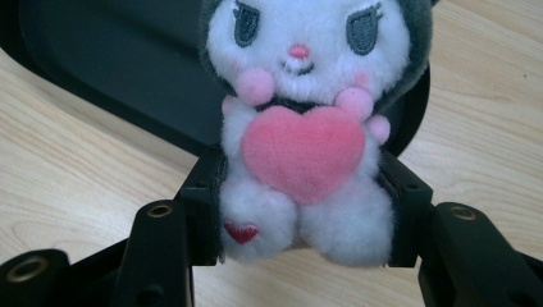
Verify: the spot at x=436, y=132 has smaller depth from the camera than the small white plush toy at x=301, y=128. no
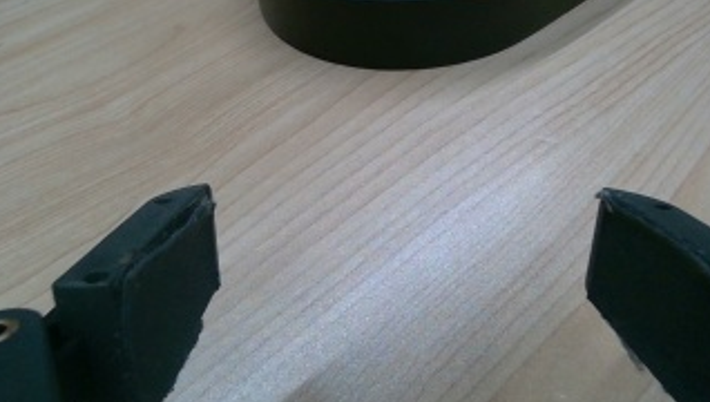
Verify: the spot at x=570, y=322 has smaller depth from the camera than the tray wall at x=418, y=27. yes
